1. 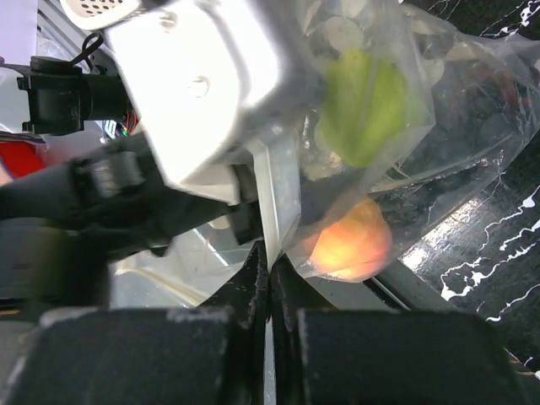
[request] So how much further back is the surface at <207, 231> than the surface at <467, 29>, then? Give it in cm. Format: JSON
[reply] {"answer_cm": 21.6}
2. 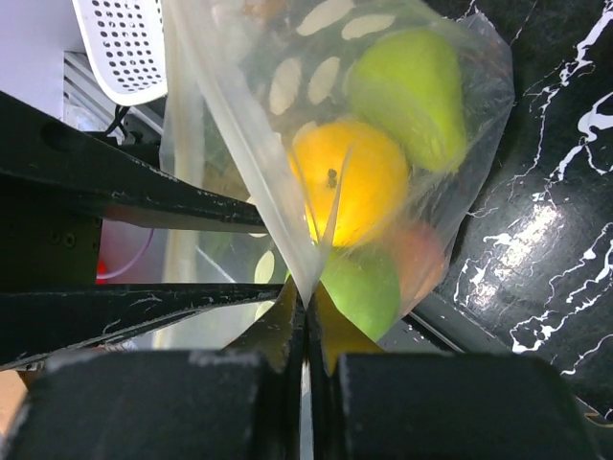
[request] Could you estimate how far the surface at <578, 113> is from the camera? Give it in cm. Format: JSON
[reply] {"answer_cm": 25.2}
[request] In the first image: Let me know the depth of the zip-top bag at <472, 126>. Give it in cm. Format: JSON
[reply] {"answer_cm": 23.9}
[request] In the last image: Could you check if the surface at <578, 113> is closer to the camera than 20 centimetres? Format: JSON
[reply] {"answer": false}
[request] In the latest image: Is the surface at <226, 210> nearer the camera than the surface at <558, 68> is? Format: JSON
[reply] {"answer": true}
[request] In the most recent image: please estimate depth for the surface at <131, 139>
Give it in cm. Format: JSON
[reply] {"answer_cm": 54.9}
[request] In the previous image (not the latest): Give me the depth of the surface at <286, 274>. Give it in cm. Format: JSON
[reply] {"answer_cm": 10.2}
